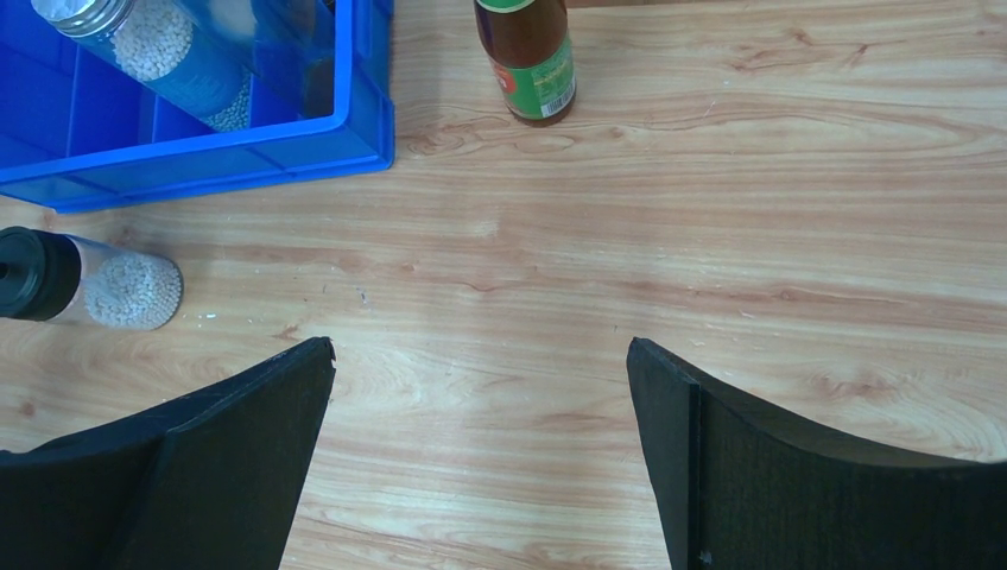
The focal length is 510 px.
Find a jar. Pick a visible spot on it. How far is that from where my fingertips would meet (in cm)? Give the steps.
Where the fingertips would meet: pixel (478, 349), depth ~ 14.9 cm
Jar: pixel (75, 279), depth ~ 34.4 cm
Ahead = object depth - fingertip depth = 34.4 - 14.9 = 19.5 cm
Right of the fingertips ~ -28.3 cm
Down from the fingertips ~ -2.1 cm
Total distance = sqrt(ahead**2 + right**2 + down**2) = sqrt(19.5**2 + (-28.3)**2 + (-2.1)**2) = 34.4 cm
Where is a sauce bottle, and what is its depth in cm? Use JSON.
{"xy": [523, 24], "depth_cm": 27.2}
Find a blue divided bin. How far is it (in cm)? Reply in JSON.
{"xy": [106, 121], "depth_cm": 43.0}
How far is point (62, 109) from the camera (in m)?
0.450
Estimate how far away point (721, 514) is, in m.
0.088
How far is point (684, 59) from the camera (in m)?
0.367
